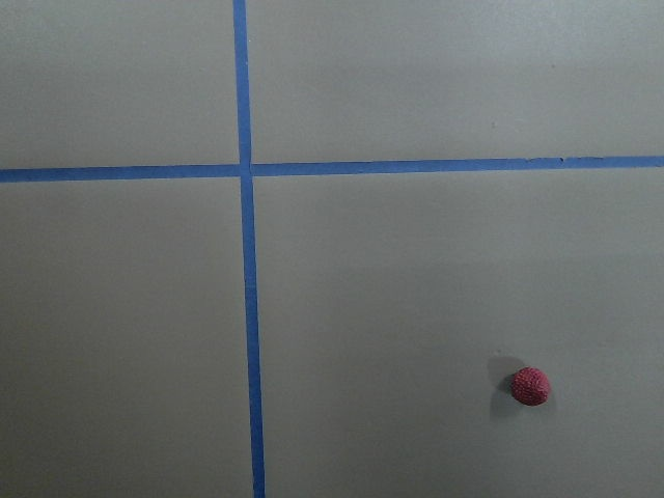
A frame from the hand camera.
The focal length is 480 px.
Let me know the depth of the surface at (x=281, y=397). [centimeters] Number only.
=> 39.0
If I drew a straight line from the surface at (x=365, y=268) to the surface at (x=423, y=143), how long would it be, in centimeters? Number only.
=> 11.2
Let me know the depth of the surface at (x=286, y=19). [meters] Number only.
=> 0.378
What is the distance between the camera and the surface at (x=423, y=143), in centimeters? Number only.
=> 39.3
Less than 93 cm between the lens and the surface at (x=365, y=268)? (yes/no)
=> Yes
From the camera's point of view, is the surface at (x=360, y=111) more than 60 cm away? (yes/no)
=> No
